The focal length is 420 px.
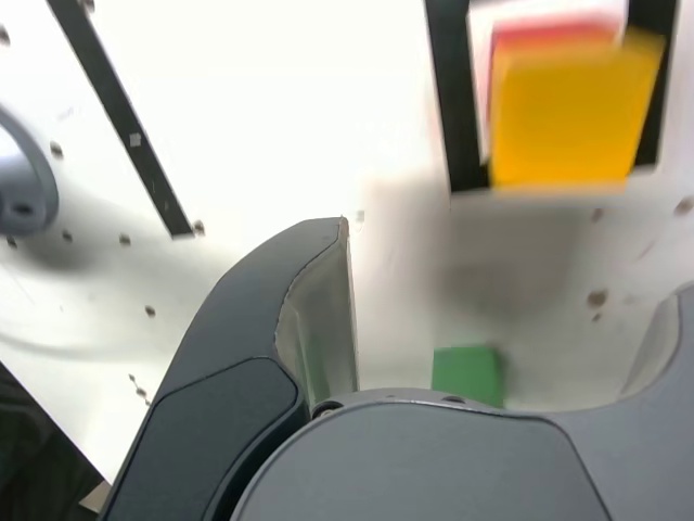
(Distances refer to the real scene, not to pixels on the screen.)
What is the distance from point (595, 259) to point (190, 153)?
0.242m

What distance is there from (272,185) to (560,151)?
6.23 inches

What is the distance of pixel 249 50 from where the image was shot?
213 mm

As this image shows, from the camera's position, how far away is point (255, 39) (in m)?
0.210

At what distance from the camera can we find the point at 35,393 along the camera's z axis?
45.9 centimetres

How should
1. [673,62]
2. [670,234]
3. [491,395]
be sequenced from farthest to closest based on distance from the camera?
[491,395], [670,234], [673,62]

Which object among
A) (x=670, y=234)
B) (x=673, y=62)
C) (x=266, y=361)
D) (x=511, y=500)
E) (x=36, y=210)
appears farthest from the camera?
(x=36, y=210)

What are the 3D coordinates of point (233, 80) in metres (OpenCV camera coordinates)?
(-0.058, -0.096, 0.224)

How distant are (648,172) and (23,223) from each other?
0.385 m

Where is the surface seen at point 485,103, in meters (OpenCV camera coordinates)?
(0.068, -0.076, 0.203)

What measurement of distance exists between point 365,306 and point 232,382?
8.62 inches

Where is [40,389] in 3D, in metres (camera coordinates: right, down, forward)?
(-0.326, 0.138, 0.451)

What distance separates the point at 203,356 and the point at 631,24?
210mm

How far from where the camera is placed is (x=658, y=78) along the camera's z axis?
0.599 feet

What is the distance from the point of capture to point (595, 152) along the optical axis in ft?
0.478

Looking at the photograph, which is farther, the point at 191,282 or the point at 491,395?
the point at 191,282

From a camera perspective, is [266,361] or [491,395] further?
[491,395]

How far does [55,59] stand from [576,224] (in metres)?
0.304

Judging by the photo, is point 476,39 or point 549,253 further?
point 549,253

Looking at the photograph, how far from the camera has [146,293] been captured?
32.9 centimetres

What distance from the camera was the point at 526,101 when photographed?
0.463 feet

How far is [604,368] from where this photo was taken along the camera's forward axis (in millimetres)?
272

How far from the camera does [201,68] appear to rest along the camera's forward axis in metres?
0.224
